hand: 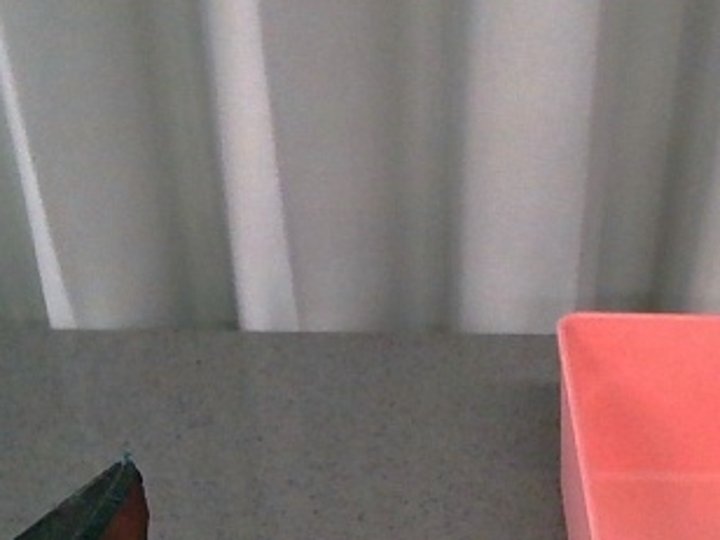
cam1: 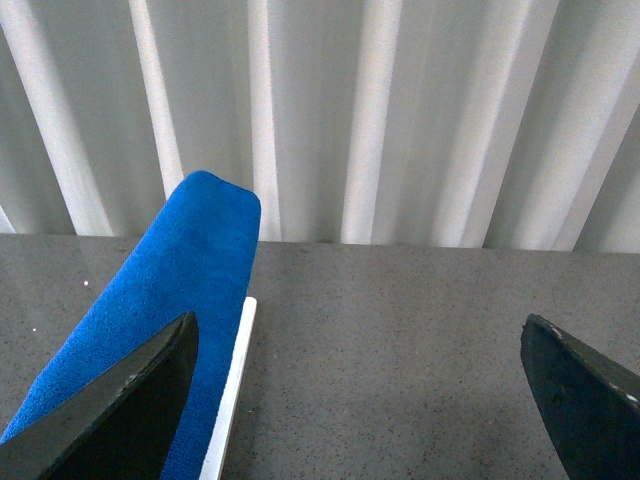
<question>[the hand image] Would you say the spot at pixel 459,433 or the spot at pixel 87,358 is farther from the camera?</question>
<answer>spot at pixel 87,358</answer>
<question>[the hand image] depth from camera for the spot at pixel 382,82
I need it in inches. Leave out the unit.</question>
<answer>23.7</answer>
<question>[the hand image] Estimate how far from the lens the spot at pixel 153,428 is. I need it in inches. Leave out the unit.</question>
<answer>22.9</answer>
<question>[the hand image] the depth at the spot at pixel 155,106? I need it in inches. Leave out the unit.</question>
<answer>24.9</answer>
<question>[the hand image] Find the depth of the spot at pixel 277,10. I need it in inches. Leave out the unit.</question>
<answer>22.0</answer>
